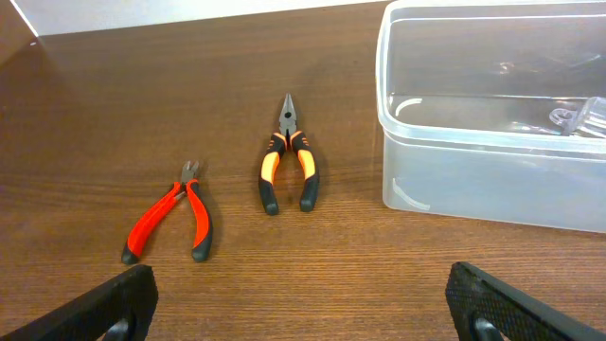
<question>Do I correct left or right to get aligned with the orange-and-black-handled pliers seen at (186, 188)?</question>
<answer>Left</answer>
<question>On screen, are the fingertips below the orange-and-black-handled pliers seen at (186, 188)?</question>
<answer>Yes</answer>
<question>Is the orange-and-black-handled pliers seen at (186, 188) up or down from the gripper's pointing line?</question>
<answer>Down</answer>
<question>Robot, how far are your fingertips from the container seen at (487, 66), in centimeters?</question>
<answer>32.8 cm</answer>
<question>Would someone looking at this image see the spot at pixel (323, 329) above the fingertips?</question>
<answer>No</answer>
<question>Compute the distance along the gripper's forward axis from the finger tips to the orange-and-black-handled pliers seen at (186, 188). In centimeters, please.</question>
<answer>18.0 cm</answer>
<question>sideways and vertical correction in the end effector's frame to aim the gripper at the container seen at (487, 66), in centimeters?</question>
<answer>Right by 19.2 cm; up by 3.0 cm</answer>
